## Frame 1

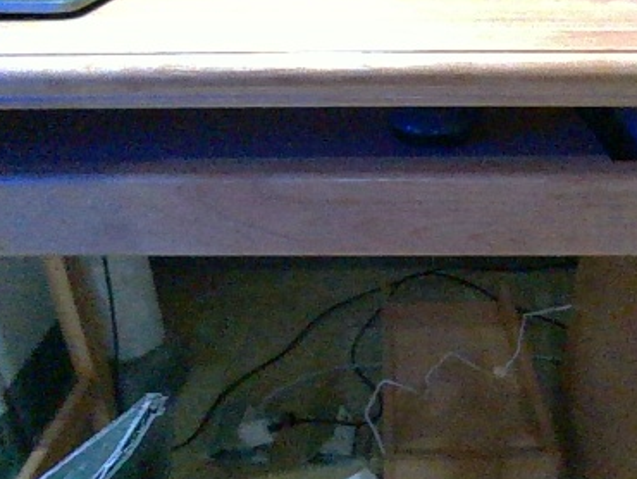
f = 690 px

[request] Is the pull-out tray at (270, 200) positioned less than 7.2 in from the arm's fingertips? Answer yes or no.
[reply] No
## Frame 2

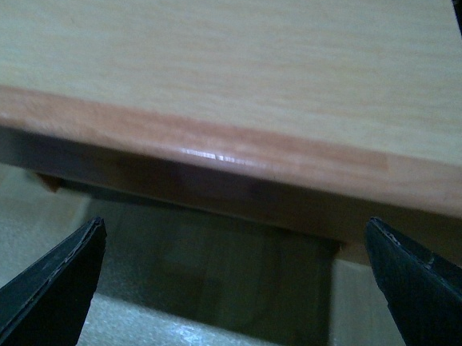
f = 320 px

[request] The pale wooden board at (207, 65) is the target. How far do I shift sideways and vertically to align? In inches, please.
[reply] 0.3 to the left, then 1.0 up
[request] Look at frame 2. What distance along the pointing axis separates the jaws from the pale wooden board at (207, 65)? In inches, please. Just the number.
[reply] 4.2
